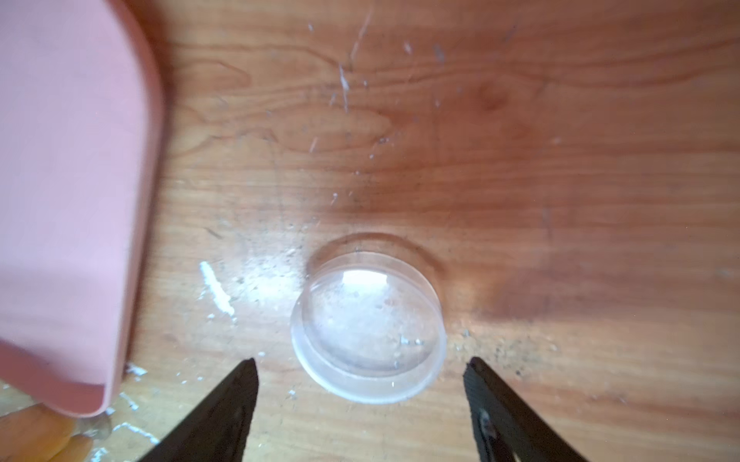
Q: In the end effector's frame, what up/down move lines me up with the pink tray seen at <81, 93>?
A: Up 3.4 inches.
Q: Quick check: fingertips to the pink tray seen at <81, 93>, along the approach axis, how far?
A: 1.8 inches.
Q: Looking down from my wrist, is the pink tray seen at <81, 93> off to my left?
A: Yes.
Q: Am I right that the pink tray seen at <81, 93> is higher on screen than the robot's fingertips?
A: Yes.
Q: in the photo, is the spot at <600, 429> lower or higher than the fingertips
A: Lower.
